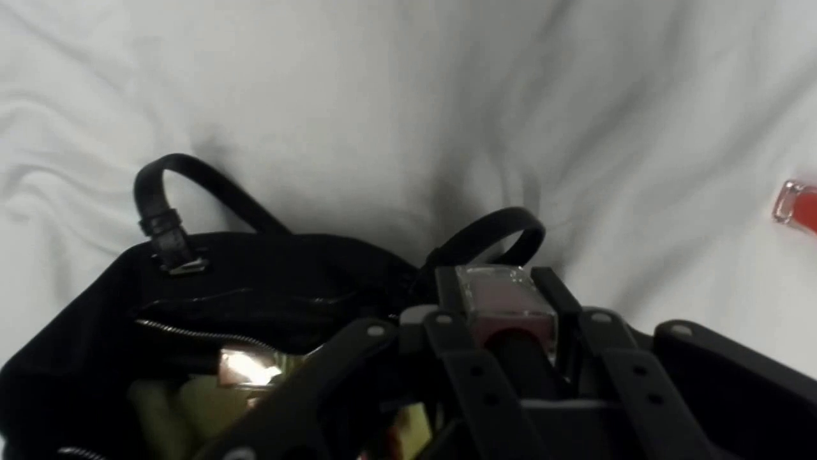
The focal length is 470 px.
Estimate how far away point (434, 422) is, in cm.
11.2
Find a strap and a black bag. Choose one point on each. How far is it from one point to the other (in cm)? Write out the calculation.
Strap: pixel (160, 224), depth: about 23.0 cm
Black bag: pixel (202, 291), depth: about 26.1 cm
Gap across the image: about 3.7 cm
Depth gap = 26.1 - 23.0 = 3.1 cm
Distance = sqrt(gap across the image^2 + depth gap^2) = sqrt(3.7^2 + 3.1^2) = 4.8 cm
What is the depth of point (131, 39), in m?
0.287
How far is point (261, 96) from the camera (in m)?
0.293
